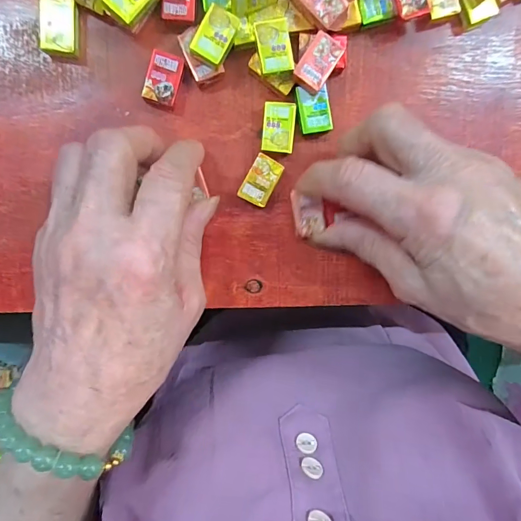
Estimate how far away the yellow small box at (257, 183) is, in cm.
20.5
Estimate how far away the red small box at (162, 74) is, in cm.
19.5
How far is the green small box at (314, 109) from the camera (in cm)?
19.8
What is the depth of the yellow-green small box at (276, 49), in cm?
18.7
